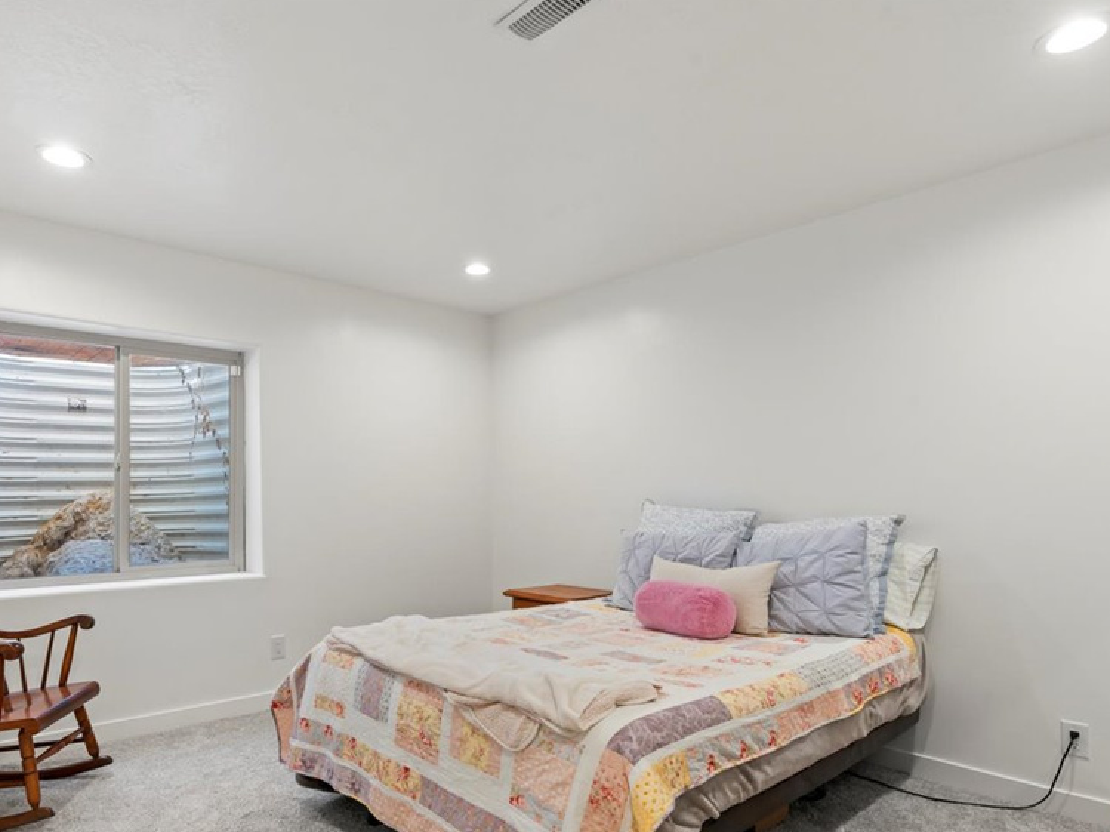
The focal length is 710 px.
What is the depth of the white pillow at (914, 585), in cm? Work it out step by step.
Opposite edges: (917, 542), (905, 630)
Actual span ≈ 36.1 cm
Span in pixels = √((917 − 905)² + (630 − 542)²) = 89 px
Depth = focal length × actual span / span in pixels = 710 × 36.1 / 89 = 288.0 cm
